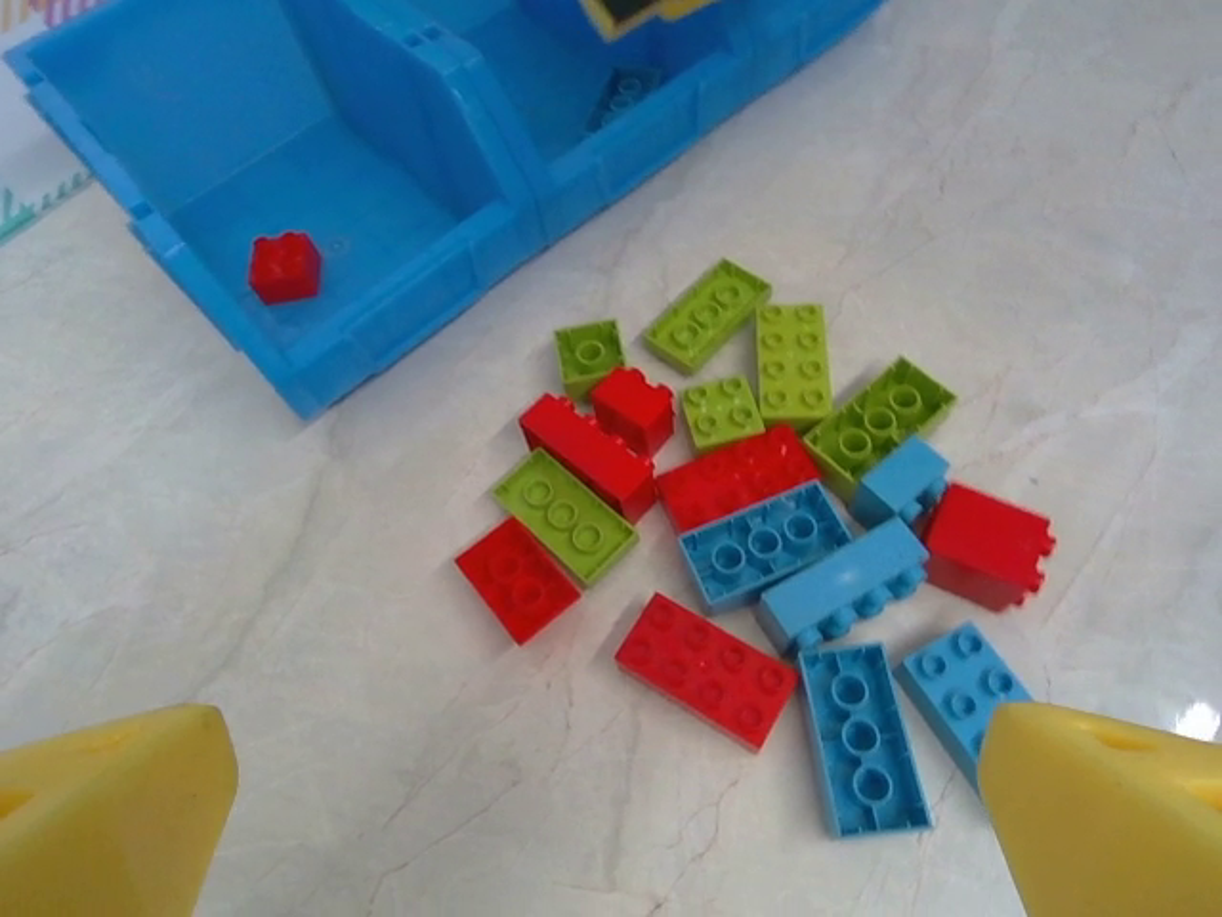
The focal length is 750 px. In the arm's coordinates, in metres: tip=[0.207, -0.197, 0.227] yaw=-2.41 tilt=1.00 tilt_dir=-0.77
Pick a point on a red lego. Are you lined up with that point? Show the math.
Red lego: at (680, 654)
Where the gripper would land, going straight down: (670, 852)
Offset right in the picture ≈ 0.008 m
Offset up in the picture ≈ 0.067 m
Picture right, in the arm's axes = (cos(yaw), sin(yaw)) = (cos(-2.41), sin(-2.41)) = (-0.744, -0.668)
Picture up, in the arm's axes = (-sin(yaw), cos(yaw)) = (0.668, -0.744)
Move = offset right · picture right + offset up · picture up = 0.008 · (-0.744, -0.668) + 0.067 · (0.668, -0.744) = (0.039, -0.055) m
Goal = tip + move = (0.207, -0.197) + (0.039, -0.055) = (0.246, -0.252) m
Length of the move = √(0.039² + (-0.055)²) = 0.067 m
Lined up (within 0.02 m)? 0.067 ≥ 0.02, so no
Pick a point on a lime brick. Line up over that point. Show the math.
Lime brick: at (587, 535)
Where the gripper would land, going straight down: (670, 852)
Offset right in the picture ≈ -0.029 m
Offset up in the picture ≈ 0.123 m
Picture right, in the arm's axes = (cos(yaw), sin(yaw)) = (cos(-2.41), sin(-2.41)) = (-0.744, -0.668)
Picture up, in the arm's axes = (-sin(yaw), cos(yaw)) = (0.668, -0.744)
Move = offset right · picture right + offset up · picture up = -0.029 · (-0.744, -0.668) + 0.123 · (0.668, -0.744) = (0.104, -0.072) m
Goal = tip + move = (0.207, -0.197) + (0.104, -0.072) = (0.311, -0.269) m
Length of the move = √(0.104² + (-0.072)²) = 0.126 m
Already lined up (within 0.02 m)? 0.126 ≥ 0.02, so no
